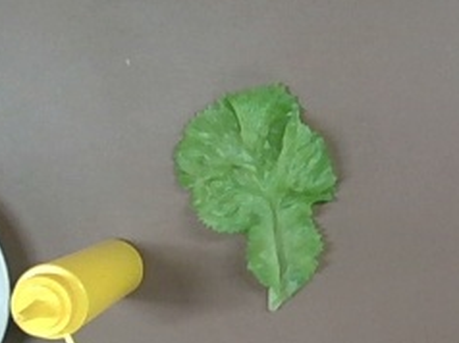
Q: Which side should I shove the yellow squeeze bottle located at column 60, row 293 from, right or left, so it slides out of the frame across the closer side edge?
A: Right.
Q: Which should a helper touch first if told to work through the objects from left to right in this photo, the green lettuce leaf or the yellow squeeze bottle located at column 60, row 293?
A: The yellow squeeze bottle.
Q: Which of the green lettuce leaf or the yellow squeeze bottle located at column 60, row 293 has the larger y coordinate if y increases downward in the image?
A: The yellow squeeze bottle.
